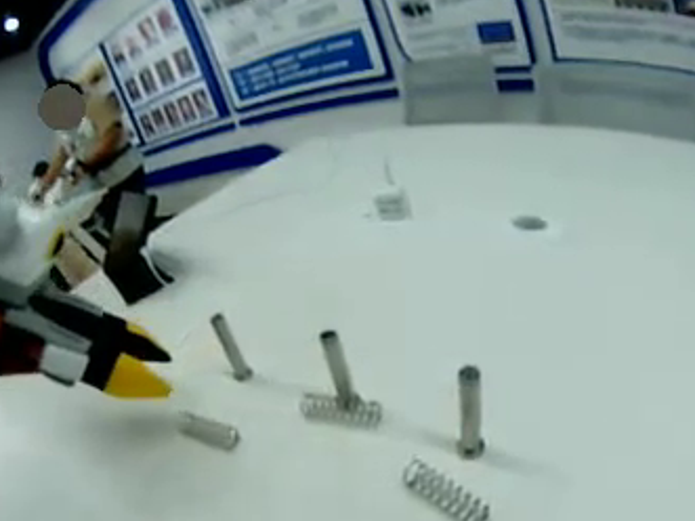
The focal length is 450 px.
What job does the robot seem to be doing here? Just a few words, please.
Putting springs onto metal pins
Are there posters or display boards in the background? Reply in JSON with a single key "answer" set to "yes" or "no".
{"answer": "yes"}
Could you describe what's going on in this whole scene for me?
A gripper with a yellow and a black fingertip reaches in from the left over a white table, where metal pins stand upright and coiled springs lie near them. Farther back on the table are a small pale object and a round dark spot. Behind it are blue-and-white display panels, with someone standing at the left.
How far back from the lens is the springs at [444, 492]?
~19.8cm.
